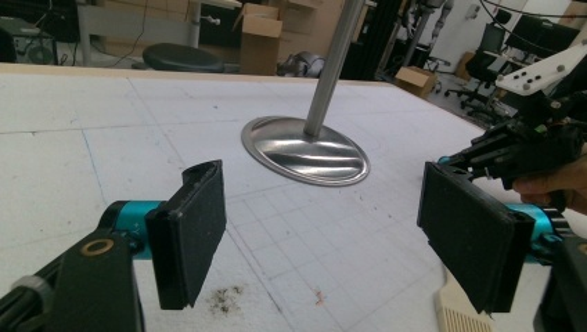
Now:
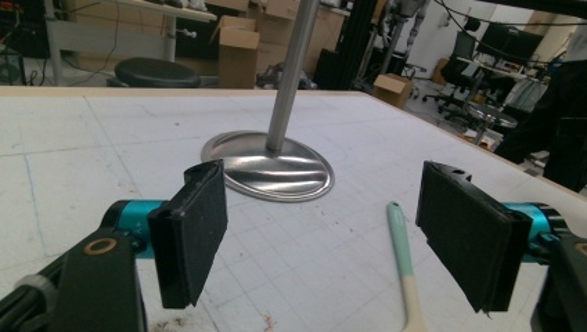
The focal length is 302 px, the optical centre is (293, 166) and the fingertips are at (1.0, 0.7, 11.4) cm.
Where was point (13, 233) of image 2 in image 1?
[81, 200]
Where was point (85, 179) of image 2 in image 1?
[137, 154]
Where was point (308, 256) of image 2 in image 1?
[350, 238]
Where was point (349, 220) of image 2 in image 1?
[387, 206]
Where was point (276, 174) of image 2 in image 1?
[315, 159]
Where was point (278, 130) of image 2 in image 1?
[318, 116]
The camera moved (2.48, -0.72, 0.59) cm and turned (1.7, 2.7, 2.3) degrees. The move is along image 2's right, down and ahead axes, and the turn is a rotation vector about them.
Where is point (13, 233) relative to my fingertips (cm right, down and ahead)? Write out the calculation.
In image 1: (81, 200)
Lens distortion: small
With the camera's turn undone = (81, 200) rotated by (-1.7, -2.7, -2.3) degrees = (60, 220)
Disparity in x = 60 - 13 = 47 px
Pixels from centre = 60 - 293 = -233 px
Depth = (focal length · move right - pixels from centre · move ahead) / disparity = (302 · 2.48 - (-233) · 0.59) / 47 = (748.96 - (-137.47)) / 47 = 886.43 / 47 = 18.9 cm
Right of the camera ≈ -17.8 cm
Down from the camera ≈ 4.2 cm
Offset = (right, down, depth) - fingertips = (-17.8, 4.2, 18.9) - (1.0, 0.7, 11.4) = (-18.8, 3.5, 7.5) cm
Is that point where the fingertips would close? no
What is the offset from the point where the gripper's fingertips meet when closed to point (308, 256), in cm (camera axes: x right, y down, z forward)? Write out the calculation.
In image 1: (350, 238)
Lens distortion: small
With the camera's turn undone = (350, 238) rotated by (-1.7, -2.7, -2.3) degrees = (339, 245)
Disparity in x = 339 - 308 = 31 px
Pixels from centre = 339 - 293 = 46 px
Depth = (focal length · move right - pixels from centre · move ahead) / disparity = (302 · 2.48 - 46 · 0.59) / 31 = (748.96 - 27.14) / 31 = 721.82 / 31 = 23.3 cm
Right of the camera = (x - centre x) · depth / focal length = (308 - 293) · 23.3 / 302 = 1.2 cm
Down from the camera = (y - centre y) · depth / focal length = (256 - 166) · 23.3 / 302 = 6.9 cm
Offset = (right, down, depth) - fingertips = (1.2, 6.9, 23.3) - (1.0, 0.7, 11.4) = (0.2, 6.2, 11.9) cm
Is that point where the fingertips would close? no
